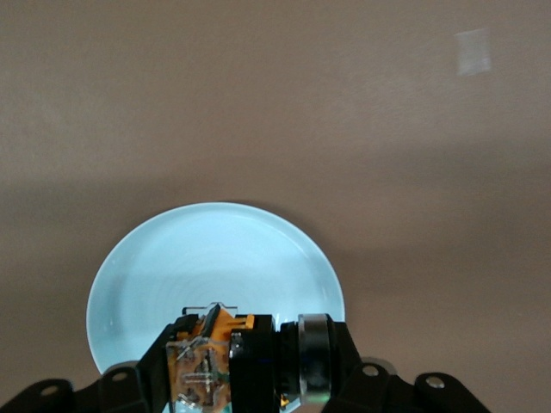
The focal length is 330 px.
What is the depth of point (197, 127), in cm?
23.2
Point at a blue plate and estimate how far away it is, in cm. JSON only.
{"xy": [214, 257], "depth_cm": 24.7}
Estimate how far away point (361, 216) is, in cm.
25.4
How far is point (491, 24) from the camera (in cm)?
23.5
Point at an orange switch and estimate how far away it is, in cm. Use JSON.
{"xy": [207, 366], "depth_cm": 12.2}
